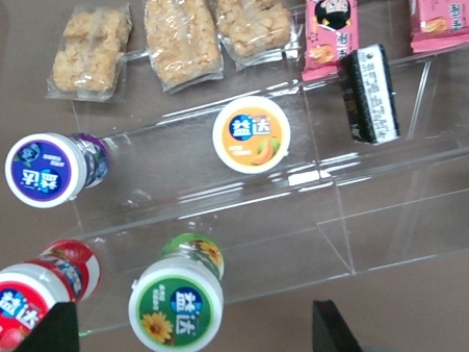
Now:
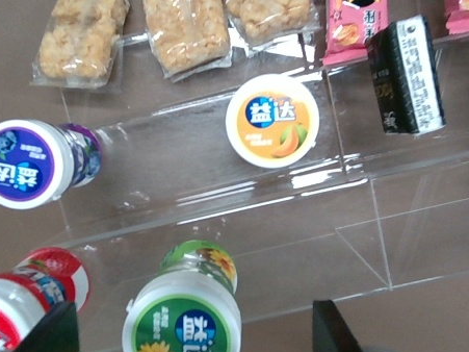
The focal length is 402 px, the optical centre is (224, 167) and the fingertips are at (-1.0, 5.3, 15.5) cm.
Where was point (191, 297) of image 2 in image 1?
[183, 277]
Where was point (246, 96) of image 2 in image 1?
[230, 113]
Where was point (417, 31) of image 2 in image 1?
[375, 57]
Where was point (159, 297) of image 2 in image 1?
[157, 277]
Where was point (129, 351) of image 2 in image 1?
[134, 319]
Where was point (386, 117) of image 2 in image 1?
[352, 128]
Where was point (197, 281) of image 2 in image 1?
[188, 265]
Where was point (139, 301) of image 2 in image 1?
[142, 281]
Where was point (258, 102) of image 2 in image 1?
[239, 119]
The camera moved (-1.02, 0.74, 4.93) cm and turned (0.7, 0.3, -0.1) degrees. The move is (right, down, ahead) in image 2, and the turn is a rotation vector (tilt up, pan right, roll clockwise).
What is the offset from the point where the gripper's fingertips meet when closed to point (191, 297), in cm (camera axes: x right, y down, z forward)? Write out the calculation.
Same point in image 1: (183, 277)
Lens distortion: small
Corrected for the turn = (183, 277) rotated by (-0.7, -0.3, 0.1) degrees = (181, 282)
Shift in y = 282 - 297 = -15 px
Pixels from centre = 282 - 167 = 115 px
Depth = (focal length * move down - pixels from centre * move ahead) / shift = (402 * 0.74 - 115 * 4.93) / (-15) = (297.48 - 566.95) / (-15) = -269.47 / (-15) = 18.0 cm
Right of the camera = (x - centre x) * depth / focal length = (191 - 224) * 18.0 / 402 = -1.5 cm
Down from the camera = (y - centre y) * depth / focal length = (297 - 167) * 18.0 / 402 = 5.8 cm
From the fingertips = (right, down, depth) - fingertips = (-1.5, 5.8, 18.0) - (-1.0, 5.3, 15.5) = (-0.5, 0.5, 2.5) cm
Is that point where the fingertips would close? no
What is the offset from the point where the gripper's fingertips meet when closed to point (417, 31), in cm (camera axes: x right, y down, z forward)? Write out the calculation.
Same point in image 1: (375, 57)
Lens distortion: small
Corrected for the turn = (375, 57) rotated by (-0.7, -0.3, 0.1) degrees = (372, 63)
Shift in x = 372 - 417 = -45 px
Pixels from centre = 372 - 224 = 148 px
Depth = (focal length * move right - pixels from centre * move ahead) / shift = (402 * (-1.02) - 148 * 4.93) / (-45) = (-410.04 - 729.64) / (-45) = -1139.68 / (-45) = 25.3 cm
Right of the camera ≈ 12.3 cm
Down from the camera ≈ -8.6 cm
From the fingertips = (right, down, depth) - fingertips = (12.3, -8.6, 25.3) - (-1.0, 5.3, 15.5) = (13.3, -13.9, 9.8) cm
Is that point where the fingertips would close? no
